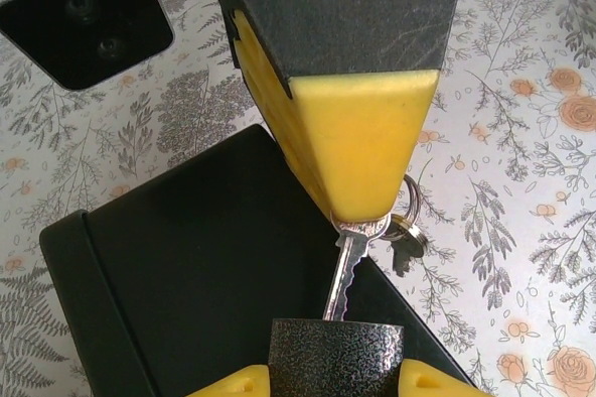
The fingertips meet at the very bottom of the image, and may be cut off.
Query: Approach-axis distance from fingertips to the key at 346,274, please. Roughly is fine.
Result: Approximately 2 centimetres.
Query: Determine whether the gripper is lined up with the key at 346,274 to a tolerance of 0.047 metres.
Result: yes
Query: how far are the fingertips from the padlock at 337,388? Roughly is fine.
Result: It's 1 centimetre.
